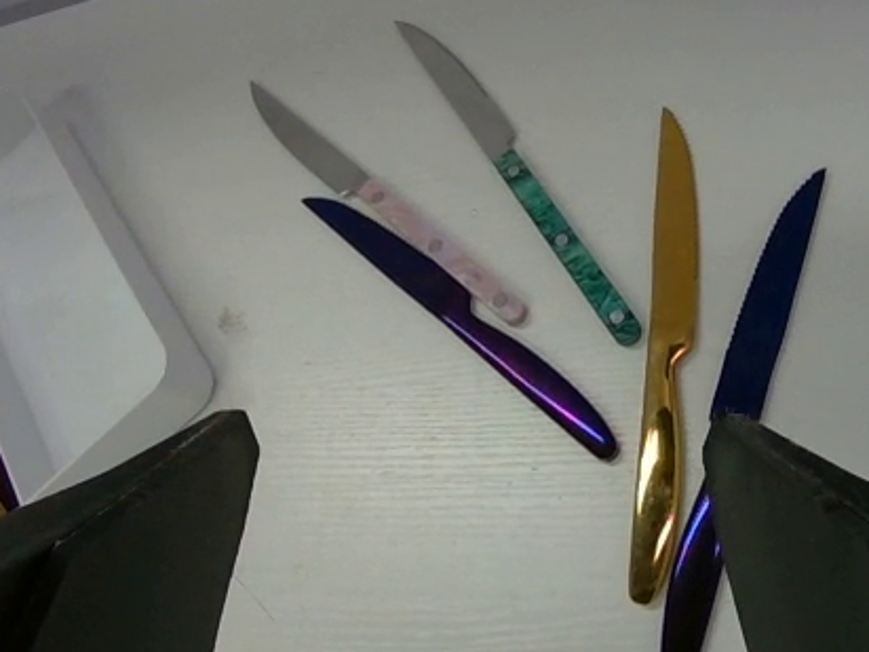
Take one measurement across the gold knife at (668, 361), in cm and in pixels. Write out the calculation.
Actual size ≈ 20.0 cm
Edges: (651, 603), (685, 136)
Size in the image = √((685 − 651)² + (603 − 136)²) = 468 px
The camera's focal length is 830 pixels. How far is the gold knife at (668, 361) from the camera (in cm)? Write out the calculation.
Distance = focal length × actual size ÷ size in the image = 830 × 20.0 ÷ 468 = 35.5 cm
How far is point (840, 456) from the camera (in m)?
0.306
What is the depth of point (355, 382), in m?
0.390
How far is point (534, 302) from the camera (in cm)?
37.2
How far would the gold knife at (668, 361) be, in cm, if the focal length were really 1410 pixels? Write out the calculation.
Distance = focal length × actual size ÷ size in the image = 1410 × 20.0 ÷ 468 = 60.3 cm
